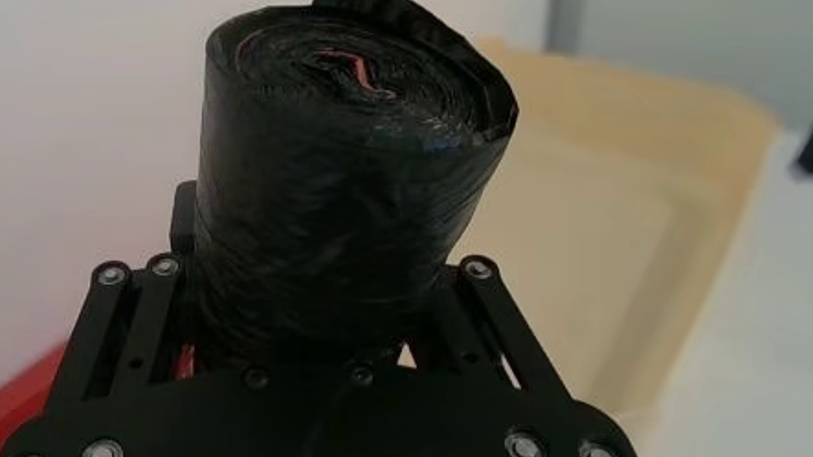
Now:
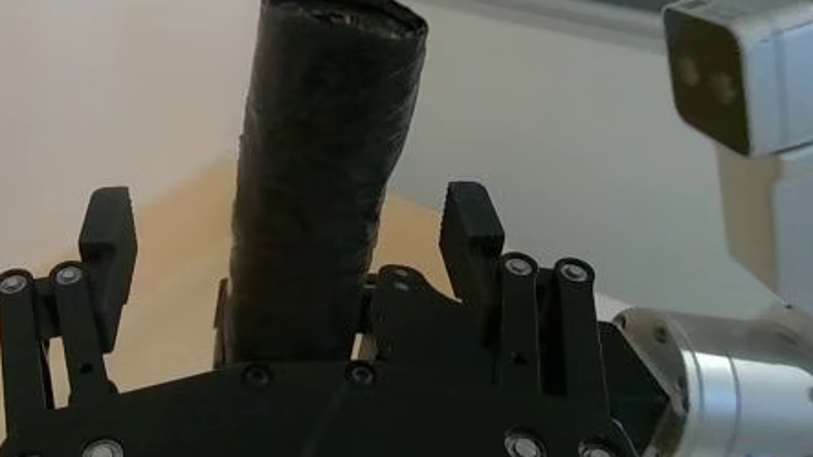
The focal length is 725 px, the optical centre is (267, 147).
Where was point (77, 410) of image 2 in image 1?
on the gripper
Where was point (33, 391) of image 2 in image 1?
on the gripper
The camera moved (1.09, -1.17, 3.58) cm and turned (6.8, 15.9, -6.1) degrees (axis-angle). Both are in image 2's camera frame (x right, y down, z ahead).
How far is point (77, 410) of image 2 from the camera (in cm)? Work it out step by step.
Match in image 1: it moves with the camera, so can't triangulate
Estimated depth ≈ 11.4 cm
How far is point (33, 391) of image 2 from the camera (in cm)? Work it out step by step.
Match in image 1: it moves with the camera, so can't triangulate
Estimated depth ≈ 13.6 cm
